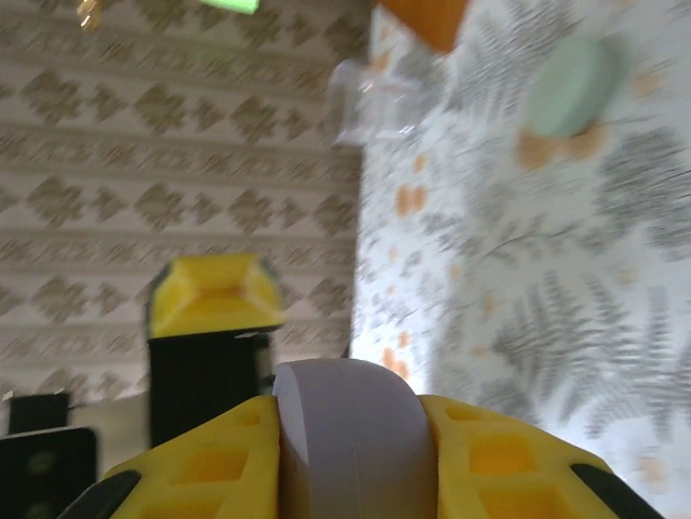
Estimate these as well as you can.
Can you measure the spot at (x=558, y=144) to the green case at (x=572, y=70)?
The Euclidean distance from the spot at (x=558, y=144) to the green case at (x=572, y=70) measures 0.053 m.
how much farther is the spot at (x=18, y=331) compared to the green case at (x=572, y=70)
The range offset of the spot at (x=18, y=331) beyond the green case at (x=572, y=70) is 0.363 m.
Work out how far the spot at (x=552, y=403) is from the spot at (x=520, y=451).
The spot at (x=552, y=403) and the spot at (x=520, y=451) sit about 0.248 m from each other.
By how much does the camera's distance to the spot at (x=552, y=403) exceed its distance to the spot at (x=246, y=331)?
Depth-wise, the spot at (x=552, y=403) exceeds the spot at (x=246, y=331) by 0.113 m.
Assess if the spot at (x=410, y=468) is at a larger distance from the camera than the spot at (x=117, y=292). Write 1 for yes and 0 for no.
0
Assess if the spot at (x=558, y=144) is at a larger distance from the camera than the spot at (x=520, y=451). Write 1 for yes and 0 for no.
1
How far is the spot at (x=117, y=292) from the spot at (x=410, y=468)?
The spot at (x=117, y=292) and the spot at (x=410, y=468) are 0.668 m apart.
